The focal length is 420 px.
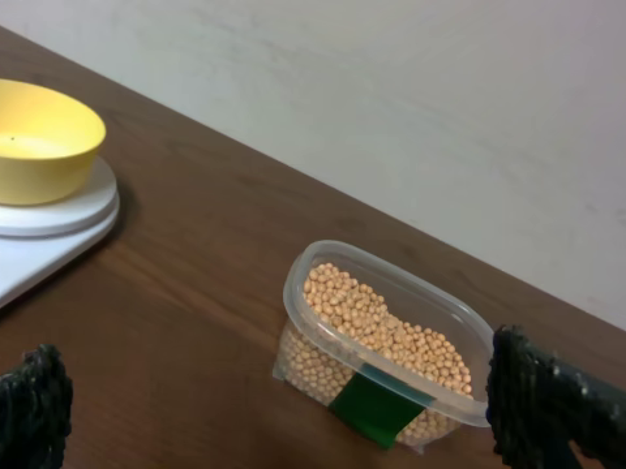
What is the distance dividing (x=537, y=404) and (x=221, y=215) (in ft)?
1.277

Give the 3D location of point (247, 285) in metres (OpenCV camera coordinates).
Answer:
(-0.058, 0.045, 0.366)

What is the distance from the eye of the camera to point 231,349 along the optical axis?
303 mm

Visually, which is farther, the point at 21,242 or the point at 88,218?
the point at 88,218

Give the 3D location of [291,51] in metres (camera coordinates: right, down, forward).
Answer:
(-0.029, -0.238, 0.546)

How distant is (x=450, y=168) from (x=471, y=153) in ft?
0.102

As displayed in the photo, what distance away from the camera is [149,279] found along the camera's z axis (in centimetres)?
32.4

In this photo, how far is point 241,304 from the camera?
1.134ft

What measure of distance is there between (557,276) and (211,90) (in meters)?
0.547

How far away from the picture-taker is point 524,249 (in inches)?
23.98

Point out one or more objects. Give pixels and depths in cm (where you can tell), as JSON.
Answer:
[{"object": "empty pale yellow bowl", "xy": [4, 130], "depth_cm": 31.1}, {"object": "clear plastic tub", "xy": [294, 289]}]

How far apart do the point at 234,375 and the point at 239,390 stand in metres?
0.011

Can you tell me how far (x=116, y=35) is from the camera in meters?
0.579

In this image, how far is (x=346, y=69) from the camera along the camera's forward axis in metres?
0.544

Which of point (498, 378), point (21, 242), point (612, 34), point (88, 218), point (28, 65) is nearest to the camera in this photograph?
point (498, 378)

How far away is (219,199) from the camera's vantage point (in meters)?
0.465

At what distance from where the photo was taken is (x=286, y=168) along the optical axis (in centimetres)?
60.6

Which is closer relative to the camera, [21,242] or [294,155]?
[21,242]
